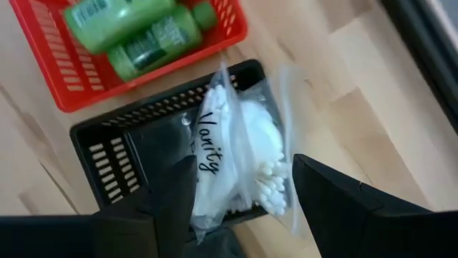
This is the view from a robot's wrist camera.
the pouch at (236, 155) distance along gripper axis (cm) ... 3.4
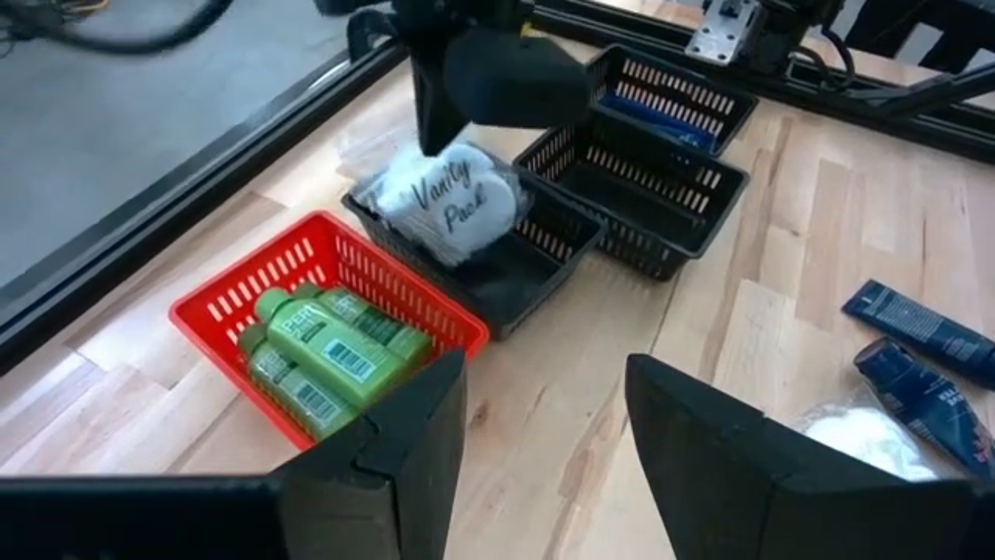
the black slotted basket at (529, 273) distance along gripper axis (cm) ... 26.8
